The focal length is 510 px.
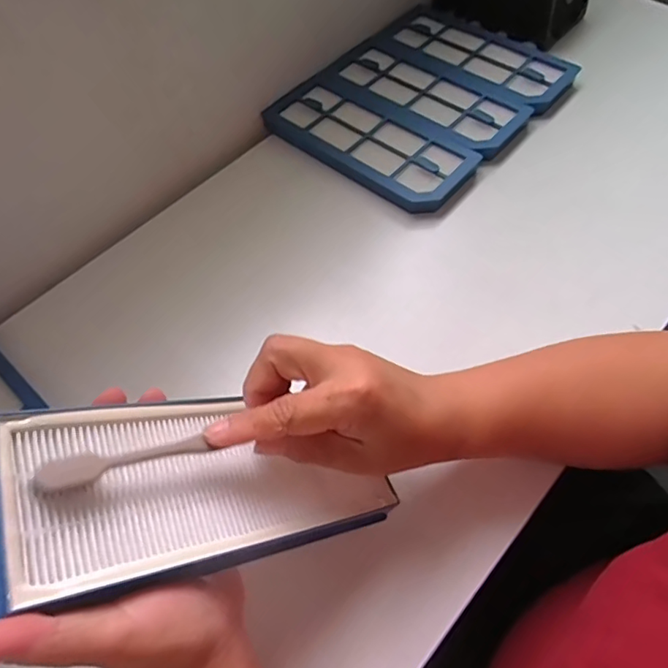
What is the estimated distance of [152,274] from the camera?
0.605 meters

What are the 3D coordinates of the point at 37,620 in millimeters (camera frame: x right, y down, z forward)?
(-105, 101, 182)

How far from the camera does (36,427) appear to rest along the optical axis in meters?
0.228

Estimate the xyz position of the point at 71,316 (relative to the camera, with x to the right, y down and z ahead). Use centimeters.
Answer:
(-30.4, -2.0, 59.6)

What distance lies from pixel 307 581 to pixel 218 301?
0.375 m

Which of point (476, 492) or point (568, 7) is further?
point (568, 7)

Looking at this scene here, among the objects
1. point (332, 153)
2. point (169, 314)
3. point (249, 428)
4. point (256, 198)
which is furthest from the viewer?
point (169, 314)

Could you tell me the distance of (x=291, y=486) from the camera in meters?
0.284

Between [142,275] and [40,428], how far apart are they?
1.324 feet

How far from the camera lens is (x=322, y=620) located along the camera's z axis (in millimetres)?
308

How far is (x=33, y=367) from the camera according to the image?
22.99 inches

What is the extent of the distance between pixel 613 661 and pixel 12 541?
25.8 centimetres

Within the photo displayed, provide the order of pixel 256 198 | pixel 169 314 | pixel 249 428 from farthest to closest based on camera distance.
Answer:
pixel 169 314 > pixel 256 198 > pixel 249 428

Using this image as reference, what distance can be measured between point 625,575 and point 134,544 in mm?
238

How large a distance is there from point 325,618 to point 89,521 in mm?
163

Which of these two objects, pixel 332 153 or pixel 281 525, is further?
pixel 332 153

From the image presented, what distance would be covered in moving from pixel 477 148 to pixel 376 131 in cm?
10.5

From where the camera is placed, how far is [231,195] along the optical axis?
568 mm

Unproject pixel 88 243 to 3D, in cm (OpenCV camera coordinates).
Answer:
(-28.3, -10.5, 59.4)

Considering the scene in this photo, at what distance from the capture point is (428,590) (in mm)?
321

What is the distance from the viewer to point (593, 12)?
0.612 metres

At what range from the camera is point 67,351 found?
596 mm

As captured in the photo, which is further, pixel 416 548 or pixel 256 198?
pixel 256 198
